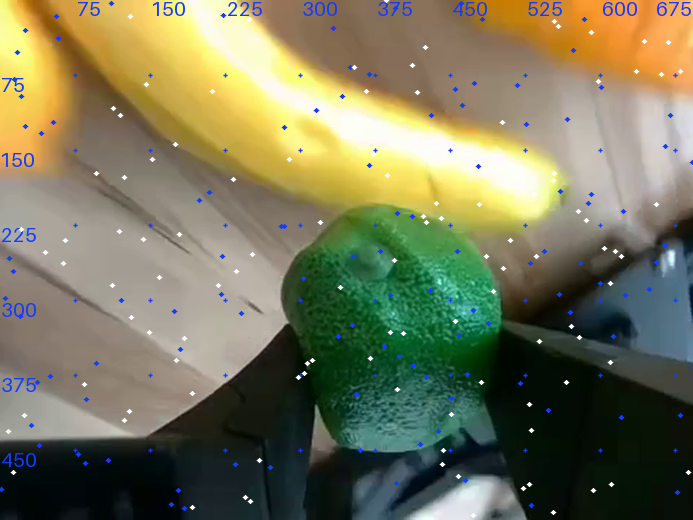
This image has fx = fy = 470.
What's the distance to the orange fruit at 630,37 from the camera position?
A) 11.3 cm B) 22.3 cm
A
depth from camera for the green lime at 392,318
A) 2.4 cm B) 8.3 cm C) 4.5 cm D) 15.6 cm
B
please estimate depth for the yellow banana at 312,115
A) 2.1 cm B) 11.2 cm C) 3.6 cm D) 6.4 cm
B
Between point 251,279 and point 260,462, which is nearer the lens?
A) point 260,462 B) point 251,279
A
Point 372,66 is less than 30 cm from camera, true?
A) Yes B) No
A
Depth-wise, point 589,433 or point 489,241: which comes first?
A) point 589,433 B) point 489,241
A
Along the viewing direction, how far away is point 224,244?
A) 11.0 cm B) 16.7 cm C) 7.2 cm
B
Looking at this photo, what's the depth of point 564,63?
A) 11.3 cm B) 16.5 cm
B
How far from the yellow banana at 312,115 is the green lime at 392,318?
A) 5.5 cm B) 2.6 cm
A
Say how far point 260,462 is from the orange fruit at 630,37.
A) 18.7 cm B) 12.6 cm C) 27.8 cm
B
